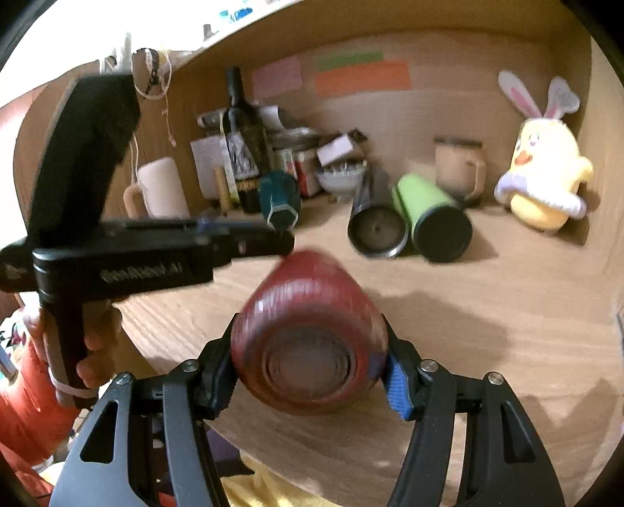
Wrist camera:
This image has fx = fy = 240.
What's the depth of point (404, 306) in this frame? around 18.7 cm
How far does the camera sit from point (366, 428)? around 10.7 cm
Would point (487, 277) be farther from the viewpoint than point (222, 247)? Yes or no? yes
